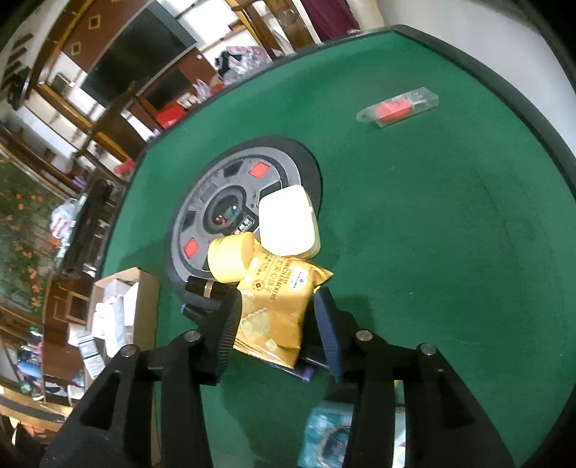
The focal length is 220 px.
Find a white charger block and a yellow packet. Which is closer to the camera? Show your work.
White charger block: at (287, 216), depth ≈ 17.8 cm
Yellow packet: at (277, 286), depth ≈ 14.0 cm
Compare the depths: 14.0 < 17.8
Closer: yellow packet
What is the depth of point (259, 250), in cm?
16.6
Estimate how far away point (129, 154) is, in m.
0.797
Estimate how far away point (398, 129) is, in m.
0.185
